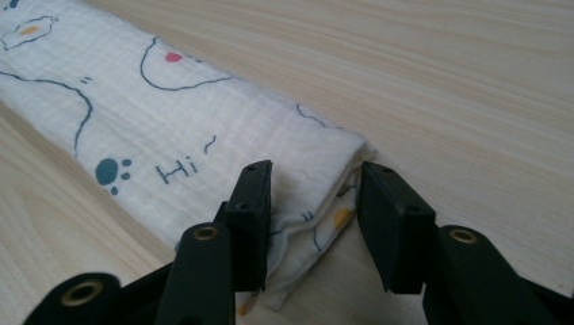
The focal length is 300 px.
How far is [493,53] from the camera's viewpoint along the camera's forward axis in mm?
140

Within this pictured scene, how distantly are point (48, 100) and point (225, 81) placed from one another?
0.08 meters

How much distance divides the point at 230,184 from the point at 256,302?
0.04 metres

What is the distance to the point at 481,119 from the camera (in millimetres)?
123

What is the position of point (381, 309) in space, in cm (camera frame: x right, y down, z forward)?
(3.0, 4.7, 9.4)

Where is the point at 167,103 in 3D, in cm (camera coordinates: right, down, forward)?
(-4.6, -2.2, 11.2)

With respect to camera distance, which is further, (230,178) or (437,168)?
(437,168)

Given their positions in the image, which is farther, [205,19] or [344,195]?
[205,19]

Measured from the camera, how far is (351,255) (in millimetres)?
104

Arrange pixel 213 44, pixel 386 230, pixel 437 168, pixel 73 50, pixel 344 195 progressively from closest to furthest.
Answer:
pixel 386 230
pixel 344 195
pixel 437 168
pixel 73 50
pixel 213 44

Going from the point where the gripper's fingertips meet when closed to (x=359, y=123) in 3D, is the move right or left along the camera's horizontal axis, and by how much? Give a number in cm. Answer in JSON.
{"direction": "right", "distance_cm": 2.4}

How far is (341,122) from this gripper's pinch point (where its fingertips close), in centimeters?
3.6

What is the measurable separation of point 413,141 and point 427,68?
0.144ft

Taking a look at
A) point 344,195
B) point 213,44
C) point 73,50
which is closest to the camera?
point 344,195

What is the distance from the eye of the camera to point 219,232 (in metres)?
0.07

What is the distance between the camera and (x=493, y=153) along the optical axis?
11.5cm

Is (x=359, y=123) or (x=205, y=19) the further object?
(x=205, y=19)

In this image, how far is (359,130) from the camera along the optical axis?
129 mm

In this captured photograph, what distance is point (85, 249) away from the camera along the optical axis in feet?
0.39

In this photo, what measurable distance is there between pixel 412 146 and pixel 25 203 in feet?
0.57

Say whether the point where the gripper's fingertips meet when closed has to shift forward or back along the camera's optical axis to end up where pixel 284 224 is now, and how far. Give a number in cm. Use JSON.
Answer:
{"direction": "back", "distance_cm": 2.8}

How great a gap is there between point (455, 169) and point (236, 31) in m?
0.14

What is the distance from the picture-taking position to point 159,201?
9.5 centimetres

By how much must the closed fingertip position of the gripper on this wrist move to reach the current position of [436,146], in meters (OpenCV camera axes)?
(0.052, -0.013, 0.007)

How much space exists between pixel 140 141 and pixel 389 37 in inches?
5.21

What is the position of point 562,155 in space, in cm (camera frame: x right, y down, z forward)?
(10.4, -0.3, 11.1)

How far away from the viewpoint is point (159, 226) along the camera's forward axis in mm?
92
